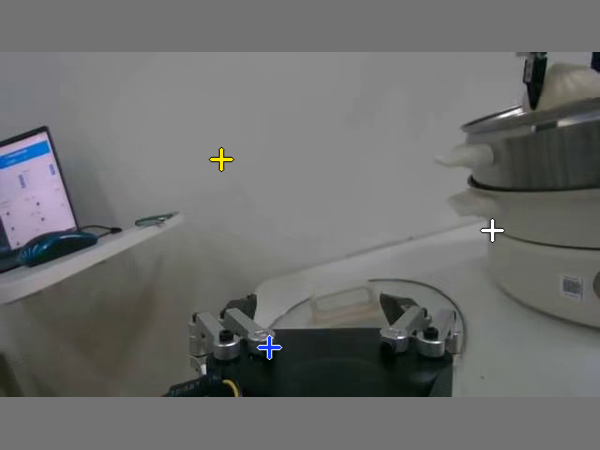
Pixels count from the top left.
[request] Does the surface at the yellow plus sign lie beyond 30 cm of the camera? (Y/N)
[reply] Y
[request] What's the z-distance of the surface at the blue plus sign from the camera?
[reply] roughly 15.9 cm
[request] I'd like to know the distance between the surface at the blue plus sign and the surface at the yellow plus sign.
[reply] roughly 60.0 cm
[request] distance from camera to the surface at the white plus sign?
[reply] roughly 37.7 cm
